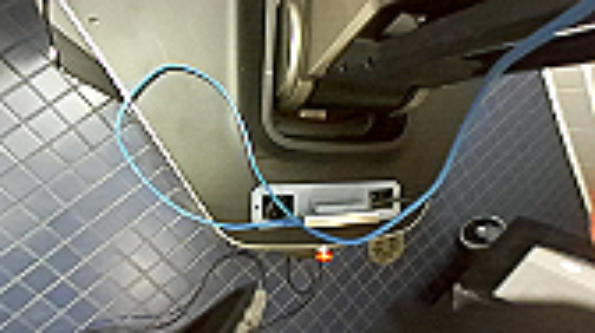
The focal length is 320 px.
Is it the case that pixel 231,228 is closer to the camera than pixel 533,147? True or false?

true

Relative to the camera, is pixel 69,83 nearer than pixel 193,288? True or false?

true

what is distance of pixel 338,118 to the camera

18.5 inches

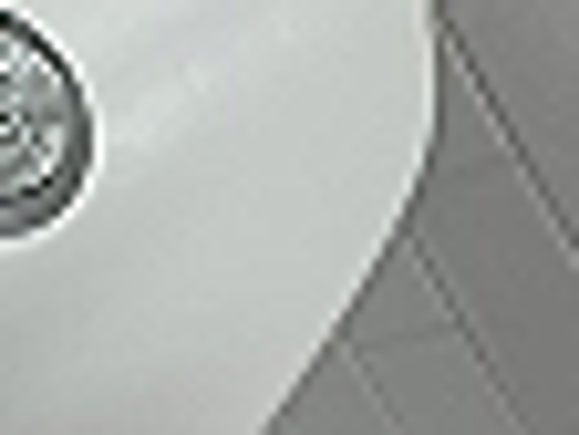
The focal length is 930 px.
Is it the case that pixel 398,305 is closer to the camera than pixel 367,150? True or false?

false

Relative to the camera, is pixel 387,15 nearer than pixel 542,129? True or false?

true

what is distance of pixel 460,170 to the camera

18.5 inches

